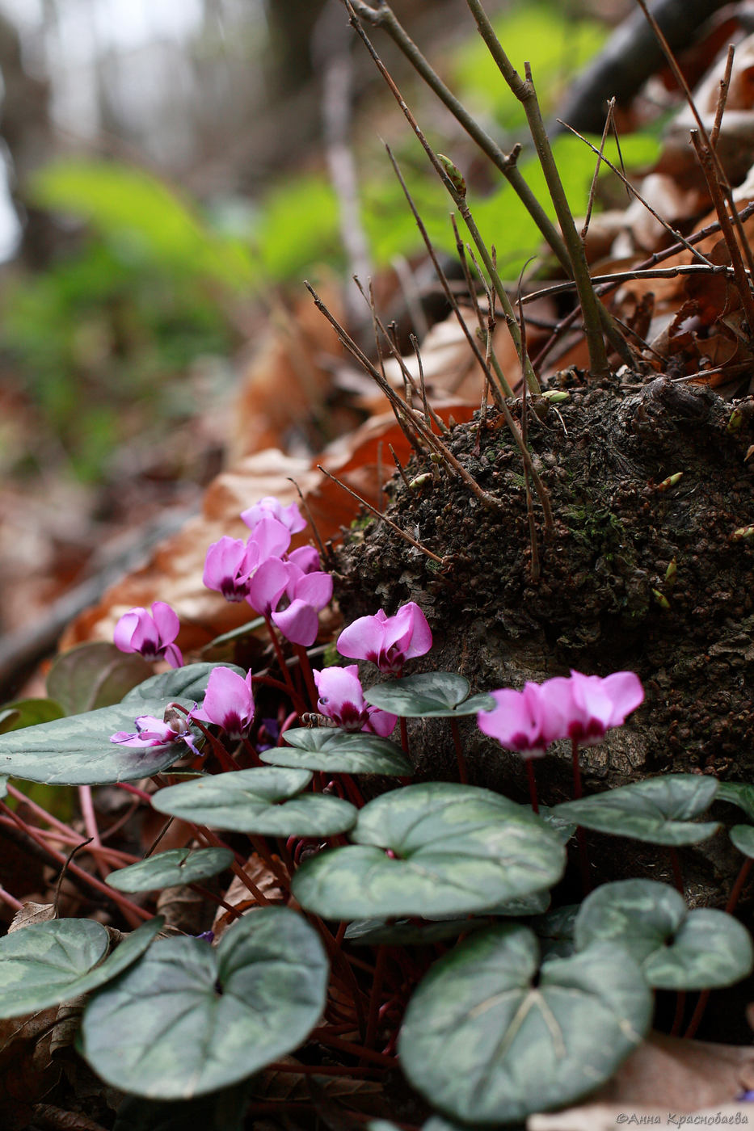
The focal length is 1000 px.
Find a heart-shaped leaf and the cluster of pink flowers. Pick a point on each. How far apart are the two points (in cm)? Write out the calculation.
Heart-shaped leaf: at (432, 856), depth: about 16.1 cm
Cluster of pink flowers: at (561, 710), depth: about 17.0 cm
Offset across the image: about 3.1 cm
Depth offset = 17.0 - 16.1 = 0.9 cm
Straight-line distance = sqrt(offset across the image^2 + depth offset^2) = sqrt(3.1^2 + 0.9^2) = 3.2 cm
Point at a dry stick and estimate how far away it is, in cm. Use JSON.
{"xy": [485, 370], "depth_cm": 20.3}
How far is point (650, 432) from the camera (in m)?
0.21
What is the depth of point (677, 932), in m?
0.16
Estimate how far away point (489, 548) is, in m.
0.21
